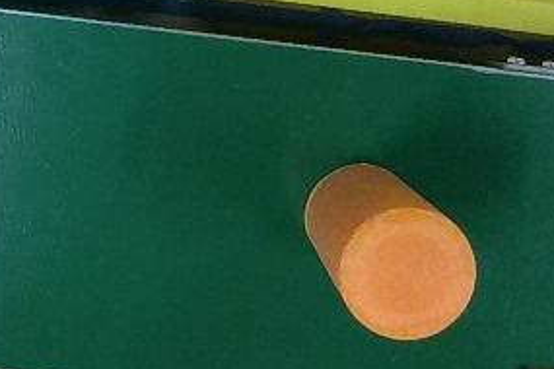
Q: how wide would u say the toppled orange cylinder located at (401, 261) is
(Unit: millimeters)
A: 44 millimeters.
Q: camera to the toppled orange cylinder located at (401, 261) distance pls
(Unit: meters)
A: 0.305 meters.
